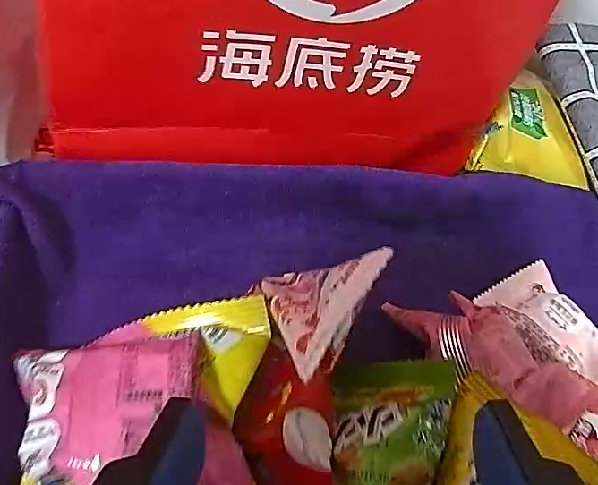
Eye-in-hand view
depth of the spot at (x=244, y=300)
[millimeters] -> 188 mm
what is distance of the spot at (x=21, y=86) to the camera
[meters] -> 0.242 m
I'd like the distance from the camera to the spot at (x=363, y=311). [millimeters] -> 258 mm
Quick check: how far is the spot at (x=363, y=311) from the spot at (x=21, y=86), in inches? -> 8.0 in
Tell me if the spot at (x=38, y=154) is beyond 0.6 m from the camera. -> No
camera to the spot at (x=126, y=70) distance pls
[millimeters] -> 211 mm
